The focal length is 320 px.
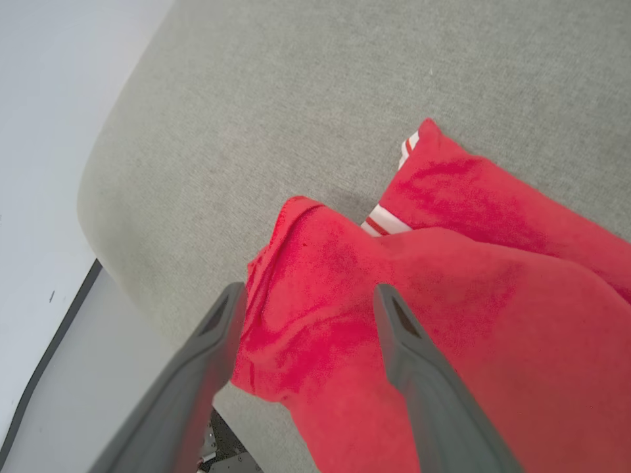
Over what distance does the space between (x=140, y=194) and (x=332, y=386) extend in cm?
30.9

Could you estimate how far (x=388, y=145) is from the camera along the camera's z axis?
8.38 inches

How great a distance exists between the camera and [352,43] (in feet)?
0.82

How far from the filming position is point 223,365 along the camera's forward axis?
8.2 centimetres

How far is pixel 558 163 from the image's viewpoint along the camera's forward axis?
0.547 feet

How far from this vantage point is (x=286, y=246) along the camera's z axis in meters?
0.17

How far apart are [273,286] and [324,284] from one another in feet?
0.09

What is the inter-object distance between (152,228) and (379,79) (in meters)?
0.26

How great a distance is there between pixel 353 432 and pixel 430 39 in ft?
0.79

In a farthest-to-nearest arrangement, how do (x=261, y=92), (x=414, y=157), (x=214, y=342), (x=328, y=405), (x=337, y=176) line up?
(x=261, y=92), (x=337, y=176), (x=414, y=157), (x=328, y=405), (x=214, y=342)

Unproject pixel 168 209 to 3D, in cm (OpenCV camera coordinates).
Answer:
(-14.8, -2.7, 32.0)

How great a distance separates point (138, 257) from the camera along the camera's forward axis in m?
0.33

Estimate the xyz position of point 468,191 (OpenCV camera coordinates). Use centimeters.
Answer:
(8.1, -2.4, 17.4)

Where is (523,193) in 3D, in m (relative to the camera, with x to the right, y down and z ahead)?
(0.105, -0.022, 0.165)

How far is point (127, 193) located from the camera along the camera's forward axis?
36.1 cm

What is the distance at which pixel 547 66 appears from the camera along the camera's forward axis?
18.1 centimetres

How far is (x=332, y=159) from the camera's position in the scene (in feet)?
0.77

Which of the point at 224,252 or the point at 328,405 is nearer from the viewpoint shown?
the point at 328,405

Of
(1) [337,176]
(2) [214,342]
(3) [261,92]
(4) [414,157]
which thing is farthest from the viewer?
(3) [261,92]

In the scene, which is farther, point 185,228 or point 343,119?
point 185,228

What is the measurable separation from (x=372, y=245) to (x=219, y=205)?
178 mm

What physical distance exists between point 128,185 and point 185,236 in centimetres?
12.8
